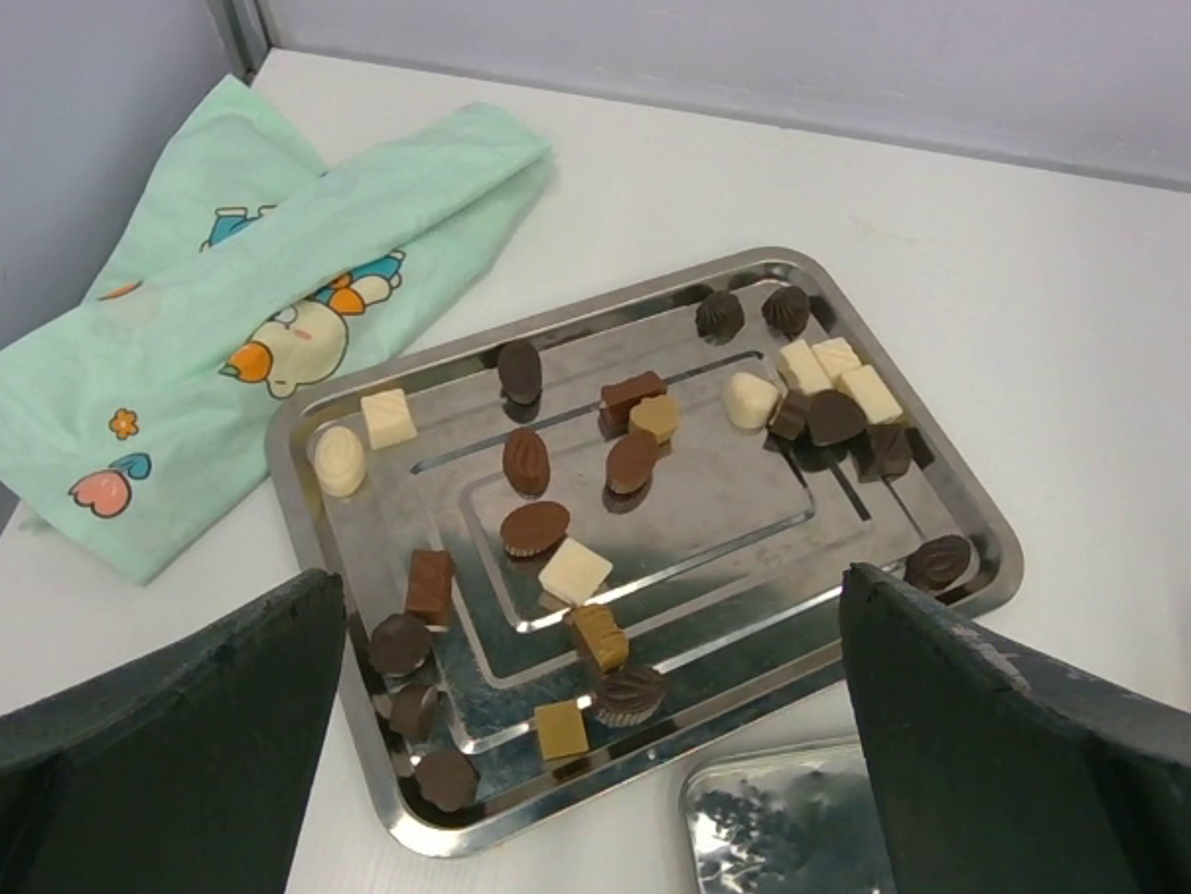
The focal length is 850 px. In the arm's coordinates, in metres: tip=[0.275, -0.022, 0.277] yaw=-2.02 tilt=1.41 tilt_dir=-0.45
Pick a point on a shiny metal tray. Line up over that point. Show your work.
Shiny metal tray: at (752, 521)
Where the gripper would land: (567, 816)
Error right in the picture ≈ 0.097 m
Error up in the picture ≈ 0.149 m
Picture right, in the arm's axes = (cos(yaw), sin(yaw)) = (cos(-2.02), sin(-2.02)) = (-0.434, -0.901)
Picture up, in the arm's axes = (-sin(yaw), cos(yaw)) = (0.901, -0.434)
Move = error right · picture right + error up · picture up = 0.097 · (-0.434, -0.901) + 0.149 · (0.901, -0.434) = (0.092, -0.152) m
New position = tip + move = (0.275, -0.022) + (0.092, -0.152) = (0.367, -0.174) m
Distance to move = √(0.092² + (-0.152)²) = 0.178 m
Already lined up (within 0.02 m)? 0.178 ≥ 0.02, so no
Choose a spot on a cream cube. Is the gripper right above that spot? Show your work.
Cream cube: at (862, 385)
Where the gripper would land: (567, 816)
Error right in the picture ≈ 0.164 m
Error up in the picture ≈ 0.228 m
Picture right, in the arm's axes = (cos(yaw), sin(yaw)) = (cos(-2.02), sin(-2.02)) = (-0.434, -0.901)
Picture up, in the arm's axes = (-sin(yaw), cos(yaw)) = (0.901, -0.434)
Move = error right · picture right + error up · picture up = 0.164 · (-0.434, -0.901) + 0.228 · (0.901, -0.434) = (0.134, -0.247) m
New position = tip + move = (0.275, -0.022) + (0.134, -0.247) = (0.409, -0.269) m
Distance to move = √(0.134² + (-0.247)²) = 0.281 m
Lined up (within 0.02 m)? 0.281 ≥ 0.02, so no
